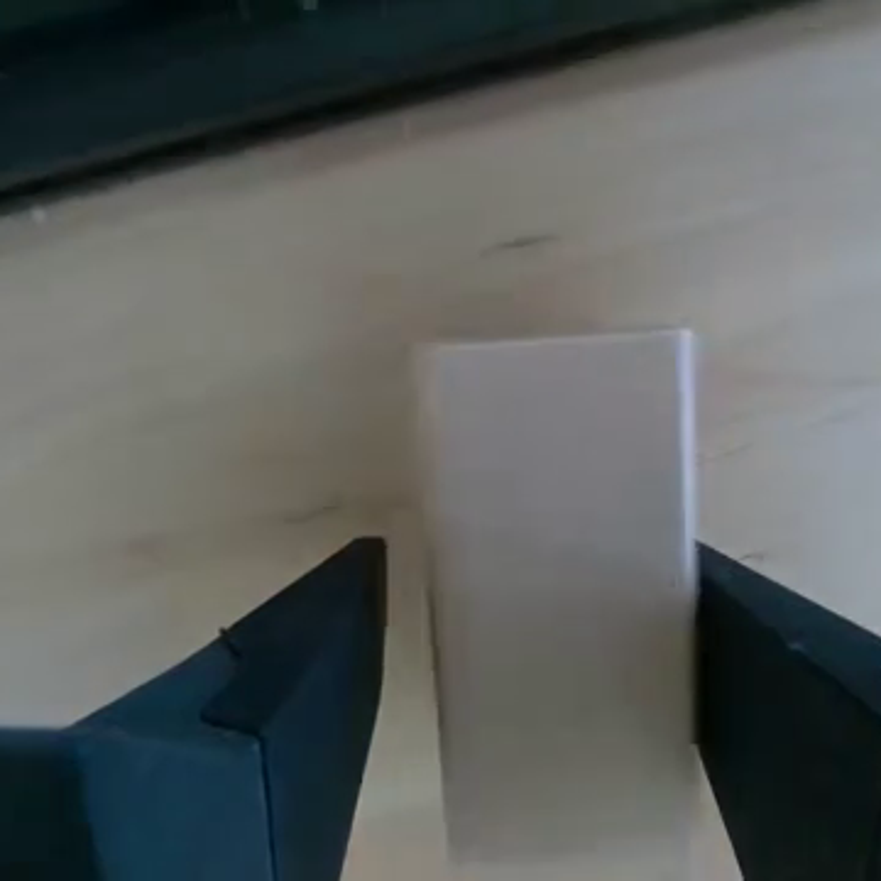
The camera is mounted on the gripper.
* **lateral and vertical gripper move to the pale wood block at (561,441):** 0 cm right, then 3 cm up
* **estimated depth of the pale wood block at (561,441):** 9 cm
